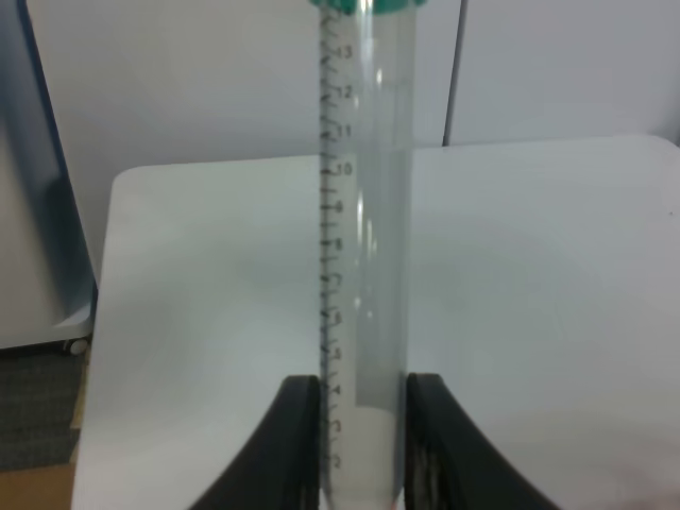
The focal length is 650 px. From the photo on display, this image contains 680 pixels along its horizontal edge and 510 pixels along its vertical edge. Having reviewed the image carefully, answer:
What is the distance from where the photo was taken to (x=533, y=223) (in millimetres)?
563

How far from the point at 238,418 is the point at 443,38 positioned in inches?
16.15

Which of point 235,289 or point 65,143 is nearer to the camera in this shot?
point 235,289

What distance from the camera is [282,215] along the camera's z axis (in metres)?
0.554

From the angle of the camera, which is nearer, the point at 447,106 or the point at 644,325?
the point at 644,325

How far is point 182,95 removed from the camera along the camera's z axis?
0.614 meters

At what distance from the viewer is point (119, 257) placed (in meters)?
0.494

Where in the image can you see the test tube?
(361, 213)

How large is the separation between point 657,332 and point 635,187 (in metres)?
0.212

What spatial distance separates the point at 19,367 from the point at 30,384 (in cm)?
5.6

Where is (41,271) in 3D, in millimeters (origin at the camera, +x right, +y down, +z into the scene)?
(-489, 25, 1064)

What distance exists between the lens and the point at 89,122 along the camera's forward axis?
0.617 meters

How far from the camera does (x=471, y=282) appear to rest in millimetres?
493

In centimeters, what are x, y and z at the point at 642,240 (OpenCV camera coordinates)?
(25.2, -1.3, 55.0)

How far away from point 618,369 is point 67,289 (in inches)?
39.50

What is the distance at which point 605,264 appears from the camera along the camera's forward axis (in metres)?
0.521

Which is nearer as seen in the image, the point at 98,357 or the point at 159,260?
the point at 98,357

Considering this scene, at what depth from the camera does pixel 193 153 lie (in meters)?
0.653
